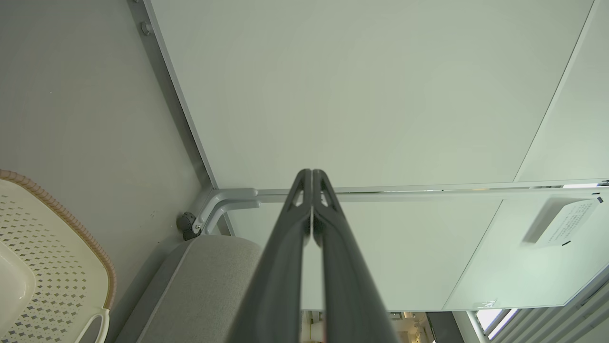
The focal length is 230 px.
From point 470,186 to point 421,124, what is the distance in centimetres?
36.2

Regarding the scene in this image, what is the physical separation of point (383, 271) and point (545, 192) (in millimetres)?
784

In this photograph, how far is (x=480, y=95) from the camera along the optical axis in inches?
26.59

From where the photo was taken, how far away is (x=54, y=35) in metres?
0.432

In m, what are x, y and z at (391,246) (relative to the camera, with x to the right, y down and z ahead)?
(0.414, 0.388, 1.110)

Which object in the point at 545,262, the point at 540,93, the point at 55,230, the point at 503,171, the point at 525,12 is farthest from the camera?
the point at 545,262

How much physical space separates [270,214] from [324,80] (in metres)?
0.611

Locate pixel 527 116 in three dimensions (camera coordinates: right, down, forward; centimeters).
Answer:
(69.5, -15.1, 70.4)

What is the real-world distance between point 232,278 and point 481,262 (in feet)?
4.069

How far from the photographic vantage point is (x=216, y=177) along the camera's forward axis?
0.920 m

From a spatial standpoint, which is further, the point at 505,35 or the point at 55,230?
the point at 505,35

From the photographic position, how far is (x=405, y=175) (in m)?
0.864

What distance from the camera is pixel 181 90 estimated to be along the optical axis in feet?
2.367

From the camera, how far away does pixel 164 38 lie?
0.636m

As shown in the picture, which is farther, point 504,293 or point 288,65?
point 504,293

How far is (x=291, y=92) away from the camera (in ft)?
2.326

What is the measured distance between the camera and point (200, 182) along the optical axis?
0.955 m

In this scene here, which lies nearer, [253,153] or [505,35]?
[505,35]

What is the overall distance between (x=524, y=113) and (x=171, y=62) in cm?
108.0

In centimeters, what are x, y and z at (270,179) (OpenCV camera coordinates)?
(-13.2, 5.7, 91.2)

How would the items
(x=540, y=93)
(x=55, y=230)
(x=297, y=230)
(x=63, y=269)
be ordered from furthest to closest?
(x=540, y=93) → (x=63, y=269) → (x=55, y=230) → (x=297, y=230)

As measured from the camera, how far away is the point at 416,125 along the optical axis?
2.445ft

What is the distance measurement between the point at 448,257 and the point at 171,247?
123.4cm
